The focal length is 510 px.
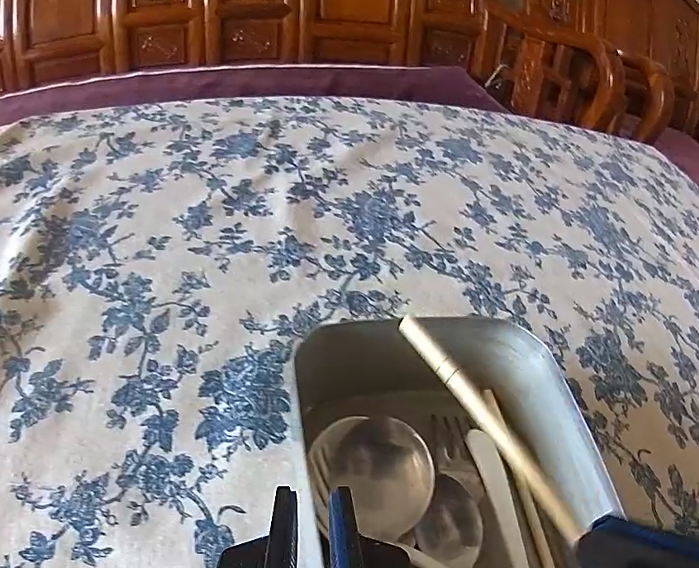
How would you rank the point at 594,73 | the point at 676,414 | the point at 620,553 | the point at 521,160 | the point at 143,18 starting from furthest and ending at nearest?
1. the point at 143,18
2. the point at 594,73
3. the point at 521,160
4. the point at 676,414
5. the point at 620,553

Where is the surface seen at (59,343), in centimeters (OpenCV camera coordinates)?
(-17.0, 2.9, 26.4)

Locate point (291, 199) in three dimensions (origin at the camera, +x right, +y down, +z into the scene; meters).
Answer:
(-0.045, -0.068, 0.401)

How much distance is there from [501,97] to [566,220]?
76.2 centimetres

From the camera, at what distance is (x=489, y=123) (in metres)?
0.621

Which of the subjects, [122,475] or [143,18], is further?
[143,18]

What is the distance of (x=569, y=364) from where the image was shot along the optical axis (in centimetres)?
30.0

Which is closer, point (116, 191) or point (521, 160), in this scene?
point (116, 191)

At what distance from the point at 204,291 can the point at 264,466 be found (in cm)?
13.1

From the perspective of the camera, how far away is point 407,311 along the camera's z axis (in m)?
0.315

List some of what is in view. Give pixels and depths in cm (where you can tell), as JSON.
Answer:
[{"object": "metal tray", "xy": [563, 394], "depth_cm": 21.0}, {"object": "chopstick", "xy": [476, 404]}, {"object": "white utensil", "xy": [497, 493], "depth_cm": 20.1}]

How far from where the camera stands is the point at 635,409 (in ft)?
0.908

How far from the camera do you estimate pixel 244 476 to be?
0.705 ft

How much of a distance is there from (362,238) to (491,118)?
37.8 cm

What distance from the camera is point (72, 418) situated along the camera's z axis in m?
0.226

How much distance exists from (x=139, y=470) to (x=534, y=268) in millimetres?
307

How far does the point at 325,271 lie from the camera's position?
0.337m

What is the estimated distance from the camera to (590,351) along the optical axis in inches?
12.21
